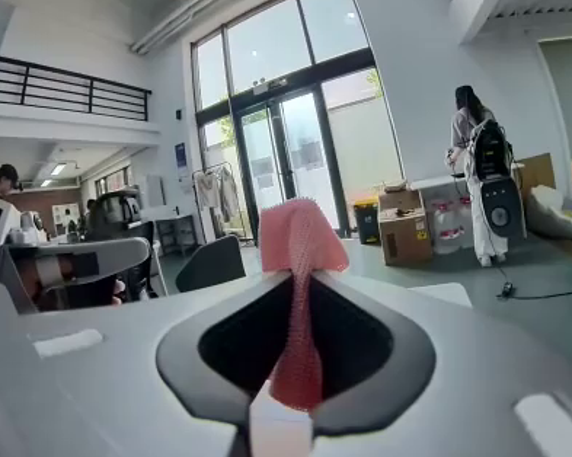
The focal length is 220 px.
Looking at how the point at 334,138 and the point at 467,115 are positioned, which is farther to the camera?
the point at 334,138

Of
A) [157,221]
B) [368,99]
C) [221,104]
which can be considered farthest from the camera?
[157,221]

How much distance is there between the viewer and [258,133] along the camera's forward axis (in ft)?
11.29

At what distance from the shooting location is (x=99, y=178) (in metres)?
6.20

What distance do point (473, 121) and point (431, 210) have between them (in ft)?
3.18

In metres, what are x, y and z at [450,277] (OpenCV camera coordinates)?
(1.330, 0.477, 1.606)

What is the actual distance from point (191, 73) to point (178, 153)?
170.1 centimetres

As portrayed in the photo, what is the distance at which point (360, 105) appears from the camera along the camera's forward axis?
2618 millimetres

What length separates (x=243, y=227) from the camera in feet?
12.90

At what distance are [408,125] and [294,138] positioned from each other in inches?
66.65

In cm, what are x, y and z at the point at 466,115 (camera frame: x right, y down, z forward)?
(143.4, -80.1, 125.3)

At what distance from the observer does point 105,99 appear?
324.7 cm

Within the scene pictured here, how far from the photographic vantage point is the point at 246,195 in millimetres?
3756

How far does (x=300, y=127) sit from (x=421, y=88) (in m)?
1.82

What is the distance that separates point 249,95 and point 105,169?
556.7cm

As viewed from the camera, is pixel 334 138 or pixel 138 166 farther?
pixel 138 166

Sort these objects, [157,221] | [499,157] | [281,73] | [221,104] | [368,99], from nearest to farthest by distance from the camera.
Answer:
1. [499,157]
2. [368,99]
3. [281,73]
4. [221,104]
5. [157,221]

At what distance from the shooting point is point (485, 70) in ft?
5.17

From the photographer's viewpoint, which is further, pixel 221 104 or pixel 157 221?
pixel 157 221

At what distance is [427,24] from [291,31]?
2140mm

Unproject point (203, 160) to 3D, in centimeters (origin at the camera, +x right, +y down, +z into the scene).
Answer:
(-162.9, -124.5, 402.5)

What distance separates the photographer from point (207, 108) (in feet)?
12.07

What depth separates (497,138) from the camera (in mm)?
1123
